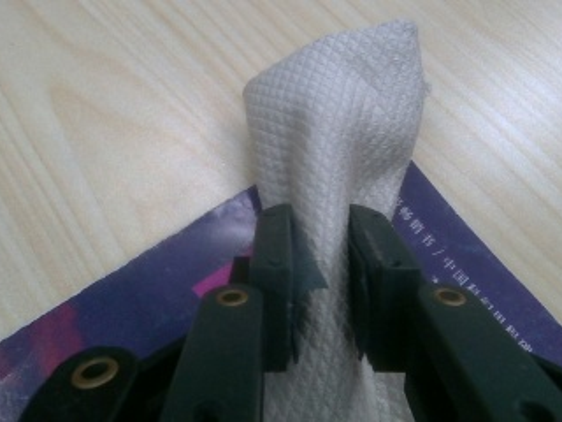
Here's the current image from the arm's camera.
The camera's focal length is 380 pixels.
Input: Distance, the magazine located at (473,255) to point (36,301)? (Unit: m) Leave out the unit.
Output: 0.133
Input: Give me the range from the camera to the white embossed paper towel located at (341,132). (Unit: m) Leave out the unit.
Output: 0.095
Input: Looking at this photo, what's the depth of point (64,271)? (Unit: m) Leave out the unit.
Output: 0.113
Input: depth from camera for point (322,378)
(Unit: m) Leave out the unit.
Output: 0.079
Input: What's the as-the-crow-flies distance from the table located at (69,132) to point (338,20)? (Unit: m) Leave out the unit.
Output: 0.121
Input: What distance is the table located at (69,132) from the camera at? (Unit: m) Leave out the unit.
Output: 0.131
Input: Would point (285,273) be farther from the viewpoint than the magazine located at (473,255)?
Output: No
